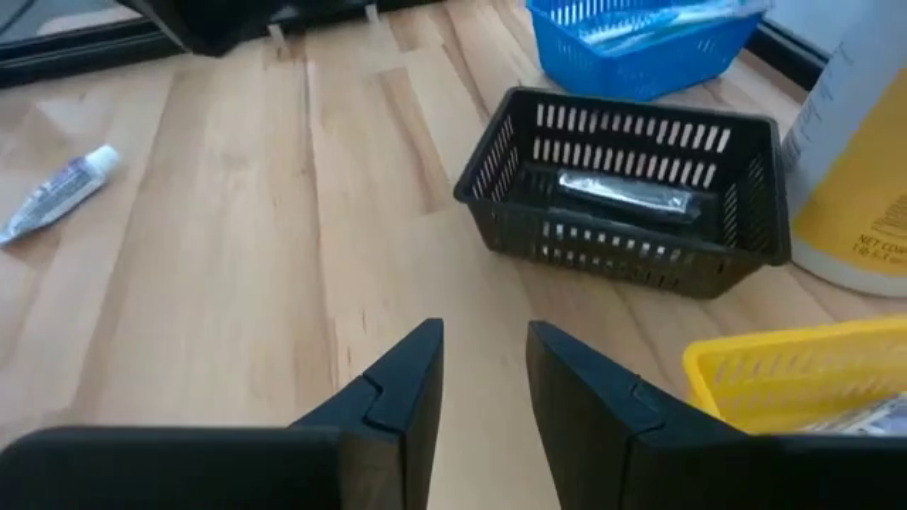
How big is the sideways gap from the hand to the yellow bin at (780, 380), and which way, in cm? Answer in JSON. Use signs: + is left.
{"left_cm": -12.2}
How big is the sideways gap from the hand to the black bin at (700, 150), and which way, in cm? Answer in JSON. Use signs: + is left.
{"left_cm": -14.2}
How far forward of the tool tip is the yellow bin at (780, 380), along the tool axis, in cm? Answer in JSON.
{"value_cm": 5.9}
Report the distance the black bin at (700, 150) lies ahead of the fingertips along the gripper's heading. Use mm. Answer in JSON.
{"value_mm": 189}
